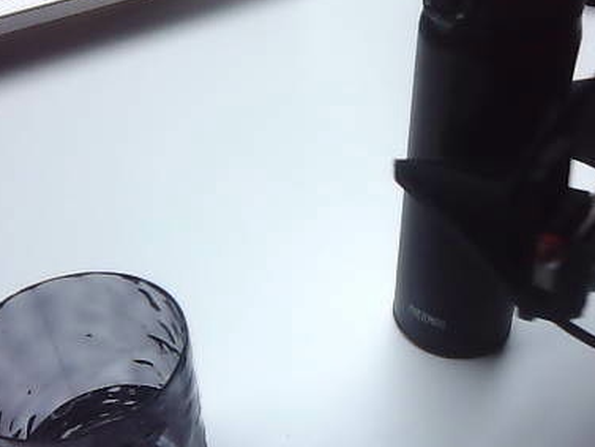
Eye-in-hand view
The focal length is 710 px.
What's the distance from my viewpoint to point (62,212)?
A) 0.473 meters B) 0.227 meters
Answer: A
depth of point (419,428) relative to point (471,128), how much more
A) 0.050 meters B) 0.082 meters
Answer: A
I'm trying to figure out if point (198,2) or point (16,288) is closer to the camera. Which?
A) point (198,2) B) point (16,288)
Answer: B
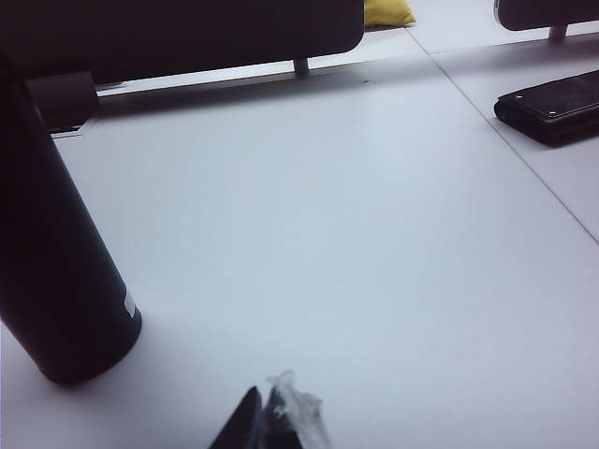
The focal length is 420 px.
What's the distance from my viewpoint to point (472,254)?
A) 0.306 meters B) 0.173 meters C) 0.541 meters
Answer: A
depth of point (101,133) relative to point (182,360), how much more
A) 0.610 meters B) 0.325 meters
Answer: B
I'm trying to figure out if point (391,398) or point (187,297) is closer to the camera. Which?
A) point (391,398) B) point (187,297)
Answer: A
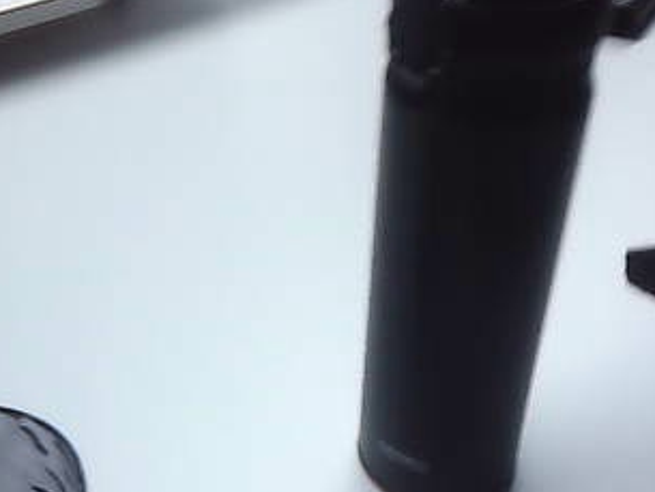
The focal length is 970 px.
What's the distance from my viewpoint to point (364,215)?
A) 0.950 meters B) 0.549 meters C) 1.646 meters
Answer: B
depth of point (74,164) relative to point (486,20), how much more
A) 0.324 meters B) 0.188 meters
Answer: A
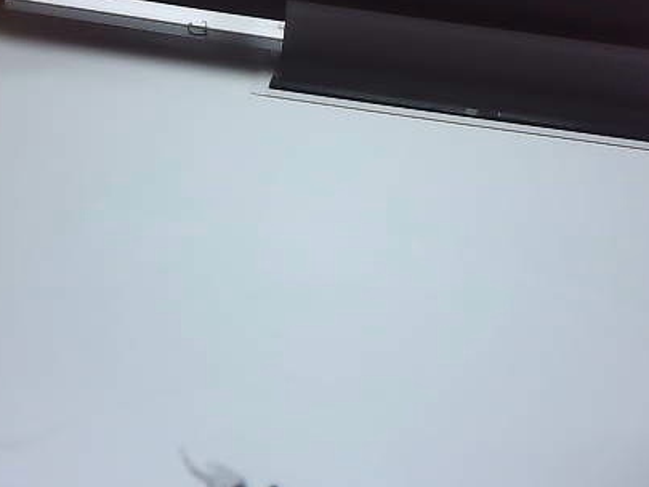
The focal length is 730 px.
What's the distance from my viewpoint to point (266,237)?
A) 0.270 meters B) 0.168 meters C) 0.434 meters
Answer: C
